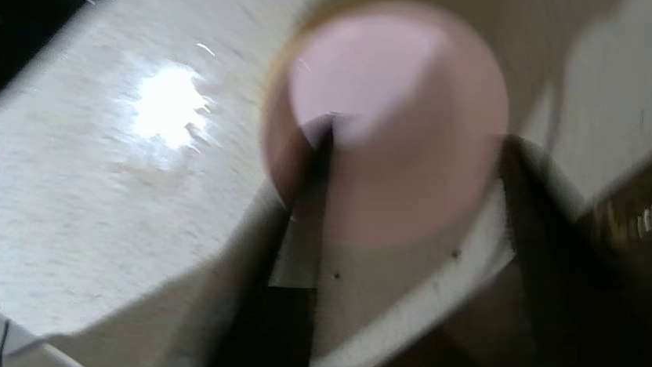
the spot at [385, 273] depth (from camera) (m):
0.336
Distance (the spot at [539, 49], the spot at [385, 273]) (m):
0.169
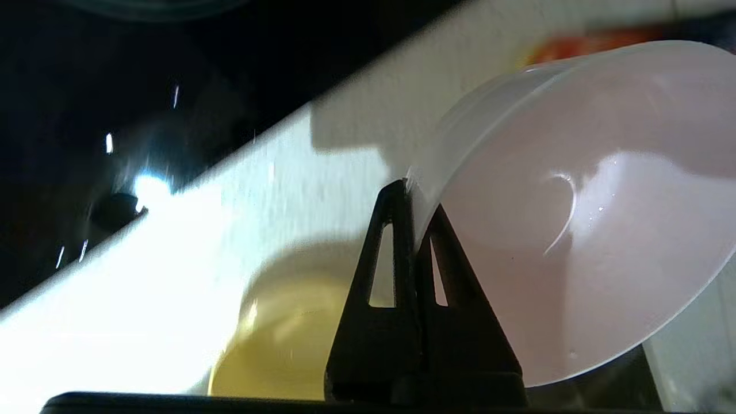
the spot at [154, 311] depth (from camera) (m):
0.222
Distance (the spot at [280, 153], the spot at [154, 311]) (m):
0.122
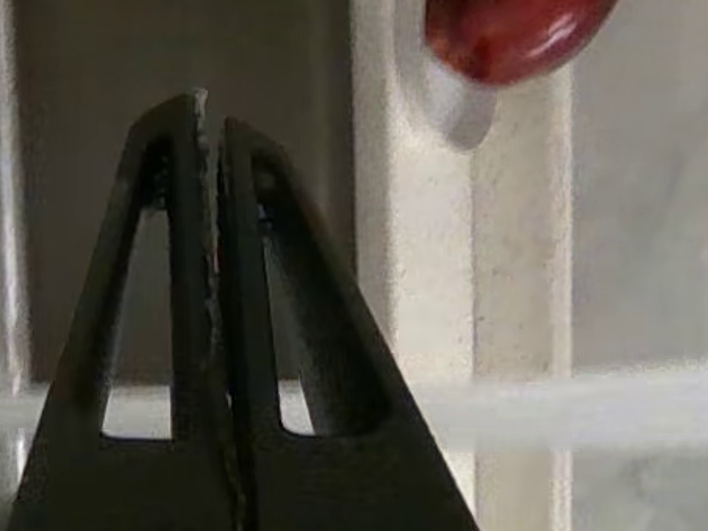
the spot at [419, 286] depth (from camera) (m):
0.503
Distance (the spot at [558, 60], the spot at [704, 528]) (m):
0.242
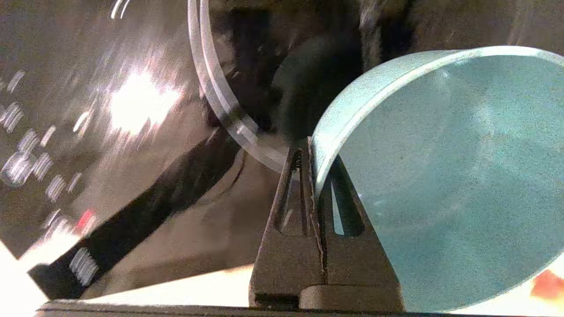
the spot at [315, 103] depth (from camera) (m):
0.171
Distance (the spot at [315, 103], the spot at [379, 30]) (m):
0.052
